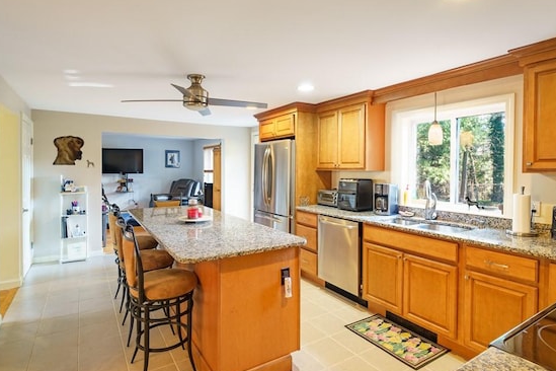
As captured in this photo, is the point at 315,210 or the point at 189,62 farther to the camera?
the point at 315,210

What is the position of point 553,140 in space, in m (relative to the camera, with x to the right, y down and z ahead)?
(1.88, -0.31, 2.26)

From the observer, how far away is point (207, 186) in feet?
27.3

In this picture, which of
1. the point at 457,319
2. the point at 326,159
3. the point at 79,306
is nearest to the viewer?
the point at 457,319

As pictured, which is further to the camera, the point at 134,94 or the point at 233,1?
the point at 134,94

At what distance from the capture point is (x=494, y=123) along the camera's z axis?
2.94 m

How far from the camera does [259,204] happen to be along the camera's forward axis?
483cm

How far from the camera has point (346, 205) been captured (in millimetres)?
3805

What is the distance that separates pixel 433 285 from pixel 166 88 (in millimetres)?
3152

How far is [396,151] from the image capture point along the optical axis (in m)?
3.68

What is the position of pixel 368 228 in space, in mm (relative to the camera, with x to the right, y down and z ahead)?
(884, 420, 3214)

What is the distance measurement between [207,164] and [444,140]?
648cm

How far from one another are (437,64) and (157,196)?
25.2ft

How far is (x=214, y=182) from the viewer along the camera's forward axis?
741cm

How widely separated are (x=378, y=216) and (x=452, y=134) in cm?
110

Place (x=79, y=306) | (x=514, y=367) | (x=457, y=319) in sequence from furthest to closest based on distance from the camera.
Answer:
1. (x=79, y=306)
2. (x=457, y=319)
3. (x=514, y=367)

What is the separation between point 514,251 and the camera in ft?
7.03

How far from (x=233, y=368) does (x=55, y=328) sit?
1.83 m

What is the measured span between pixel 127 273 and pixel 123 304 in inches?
50.6

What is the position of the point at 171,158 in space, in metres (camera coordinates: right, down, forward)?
(-3.10, -0.79, 9.11)

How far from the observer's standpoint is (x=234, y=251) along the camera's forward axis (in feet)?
6.30

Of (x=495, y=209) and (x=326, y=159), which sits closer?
(x=495, y=209)

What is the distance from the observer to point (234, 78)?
118 inches
